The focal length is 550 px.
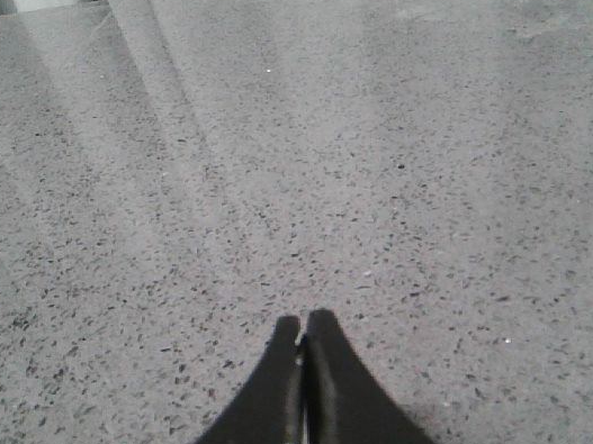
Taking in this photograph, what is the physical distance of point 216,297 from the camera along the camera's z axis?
0.20 m

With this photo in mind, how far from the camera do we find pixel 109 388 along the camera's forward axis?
17.8 cm

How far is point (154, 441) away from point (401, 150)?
16.9cm

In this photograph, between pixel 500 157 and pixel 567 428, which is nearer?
pixel 567 428

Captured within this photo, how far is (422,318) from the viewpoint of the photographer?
181 millimetres

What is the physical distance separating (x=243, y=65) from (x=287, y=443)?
0.35 m

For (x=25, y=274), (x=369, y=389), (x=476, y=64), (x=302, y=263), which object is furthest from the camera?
(x=476, y=64)

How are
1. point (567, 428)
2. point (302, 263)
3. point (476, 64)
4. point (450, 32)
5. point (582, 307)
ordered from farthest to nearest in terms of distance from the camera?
point (450, 32)
point (476, 64)
point (302, 263)
point (582, 307)
point (567, 428)

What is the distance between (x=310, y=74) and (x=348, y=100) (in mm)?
51

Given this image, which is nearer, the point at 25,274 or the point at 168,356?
the point at 168,356

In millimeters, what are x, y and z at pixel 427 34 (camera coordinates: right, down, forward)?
(91, -131, 383)

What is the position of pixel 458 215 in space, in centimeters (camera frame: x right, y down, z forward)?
(6.5, -0.3, 22.0)

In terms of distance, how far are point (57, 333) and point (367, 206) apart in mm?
128

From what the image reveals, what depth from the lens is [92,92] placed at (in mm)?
389

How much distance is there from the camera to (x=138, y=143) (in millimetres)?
315

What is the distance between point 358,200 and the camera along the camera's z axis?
0.24m

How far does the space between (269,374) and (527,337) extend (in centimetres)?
11.0

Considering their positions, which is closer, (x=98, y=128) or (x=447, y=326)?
(x=447, y=326)

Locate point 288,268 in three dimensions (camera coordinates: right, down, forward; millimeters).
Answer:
(-3, 17, 210)

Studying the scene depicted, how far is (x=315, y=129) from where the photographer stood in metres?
0.29

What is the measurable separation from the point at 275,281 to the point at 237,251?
26 mm

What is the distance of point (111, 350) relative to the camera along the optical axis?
0.19 m

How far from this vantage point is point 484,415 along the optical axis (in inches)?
5.96
